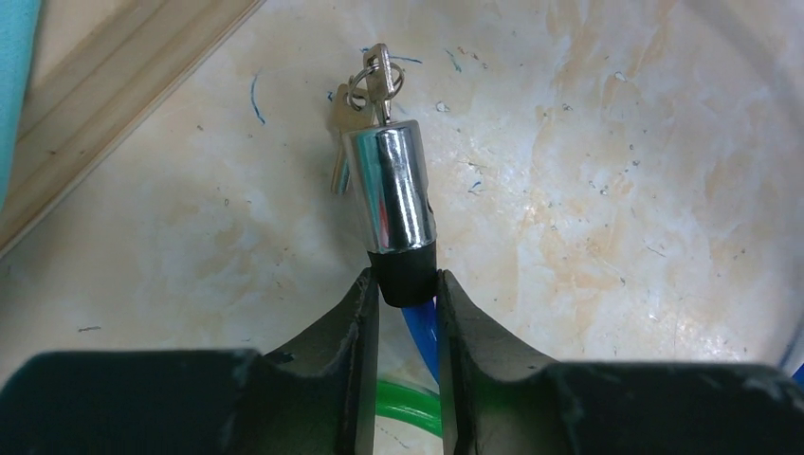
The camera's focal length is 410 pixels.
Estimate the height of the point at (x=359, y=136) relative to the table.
About 0.036 m.
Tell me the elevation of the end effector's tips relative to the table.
About 0.020 m.
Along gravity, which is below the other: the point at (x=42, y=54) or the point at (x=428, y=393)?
The point at (x=428, y=393).
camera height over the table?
About 0.165 m.
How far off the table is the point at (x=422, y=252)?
About 0.036 m.
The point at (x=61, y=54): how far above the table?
About 0.052 m.
